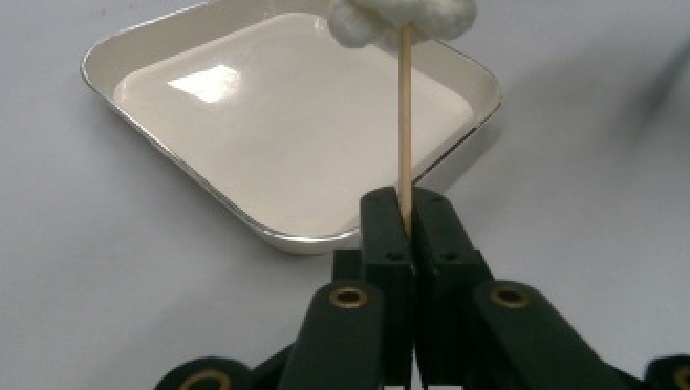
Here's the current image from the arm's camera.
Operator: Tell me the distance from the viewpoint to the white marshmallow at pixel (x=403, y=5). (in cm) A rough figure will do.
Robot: 10 cm
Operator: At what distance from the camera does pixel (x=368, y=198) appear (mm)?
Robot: 104 mm
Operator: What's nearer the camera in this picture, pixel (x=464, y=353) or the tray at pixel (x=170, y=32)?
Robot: pixel (x=464, y=353)
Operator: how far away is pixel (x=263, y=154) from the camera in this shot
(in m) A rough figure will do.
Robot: 0.19 m
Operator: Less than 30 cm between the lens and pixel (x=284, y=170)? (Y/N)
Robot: Y
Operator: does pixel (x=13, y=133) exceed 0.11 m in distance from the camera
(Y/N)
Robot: Y
